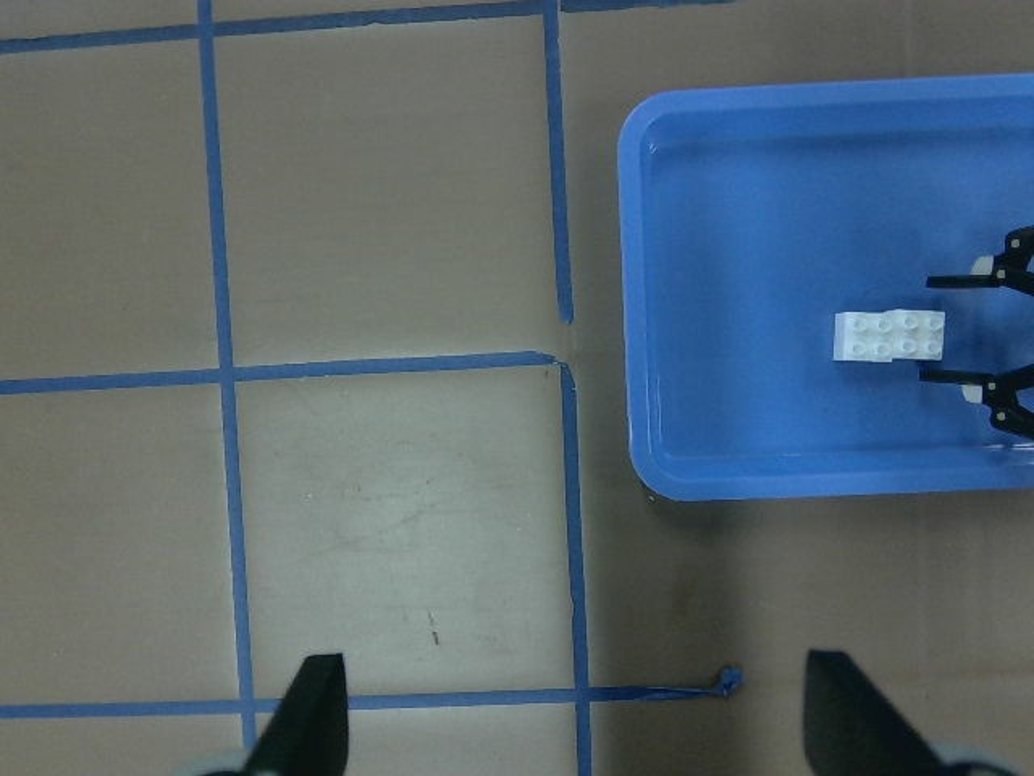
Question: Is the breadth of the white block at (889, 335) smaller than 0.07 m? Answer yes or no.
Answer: Yes.

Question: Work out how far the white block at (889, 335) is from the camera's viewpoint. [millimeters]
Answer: 494

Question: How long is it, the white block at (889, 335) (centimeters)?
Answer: 6.8

